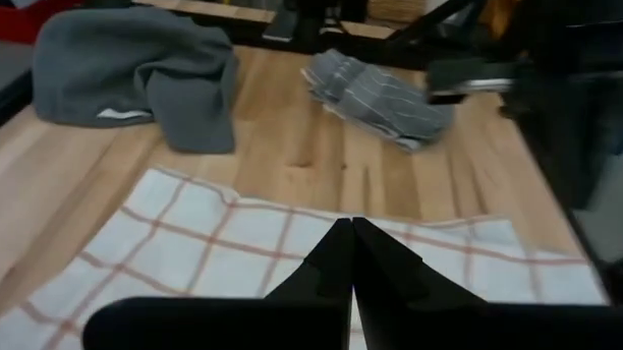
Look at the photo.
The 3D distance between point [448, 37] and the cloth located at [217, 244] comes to 59.9 cm.
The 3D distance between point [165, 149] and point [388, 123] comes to 29.9 cm.
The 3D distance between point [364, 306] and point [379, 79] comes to 44.7 cm.
